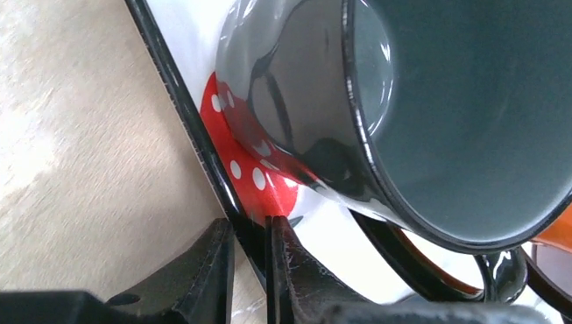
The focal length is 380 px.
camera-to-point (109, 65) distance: 12.6 centimeters
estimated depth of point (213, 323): 8.2 centimeters
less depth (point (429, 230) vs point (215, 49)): point (429, 230)
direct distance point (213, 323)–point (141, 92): 8.6 centimeters
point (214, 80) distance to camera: 14.2 centimeters
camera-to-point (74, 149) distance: 12.4 centimeters
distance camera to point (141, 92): 13.2 centimeters
